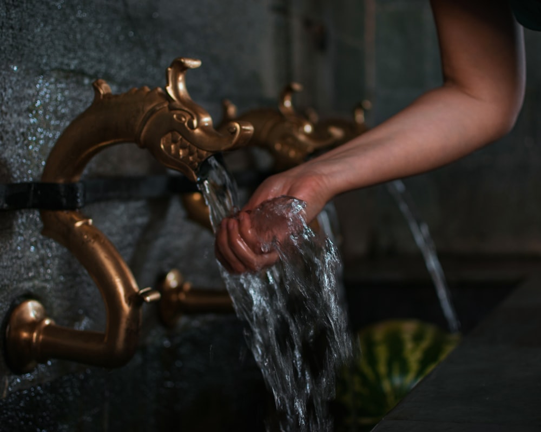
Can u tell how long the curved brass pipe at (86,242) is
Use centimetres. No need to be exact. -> ~37 centimetres
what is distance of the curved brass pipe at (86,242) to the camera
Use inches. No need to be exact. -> ~47 inches
